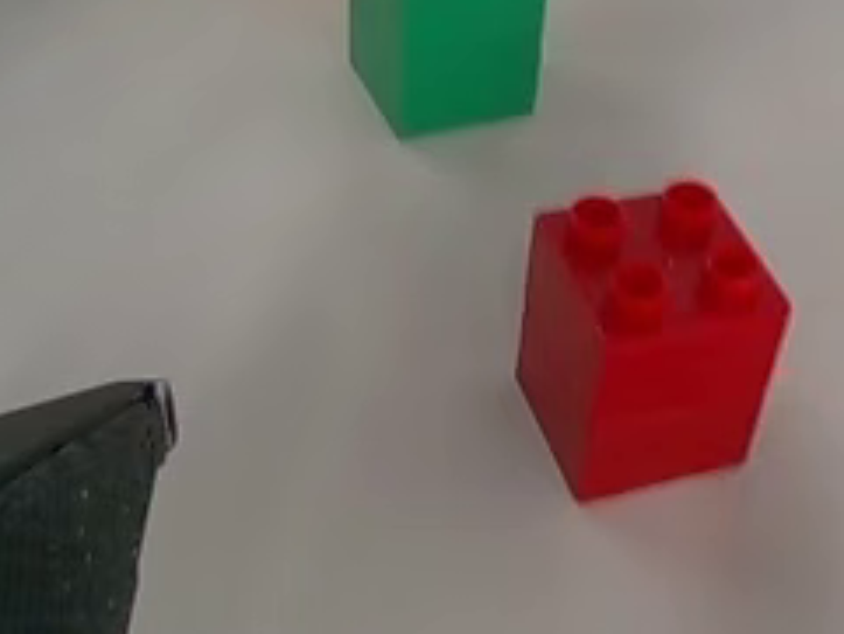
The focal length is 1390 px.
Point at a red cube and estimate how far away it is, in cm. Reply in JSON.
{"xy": [656, 313], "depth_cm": 20.1}
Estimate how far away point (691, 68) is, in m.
0.315
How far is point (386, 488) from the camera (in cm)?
22.2
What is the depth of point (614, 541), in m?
0.220
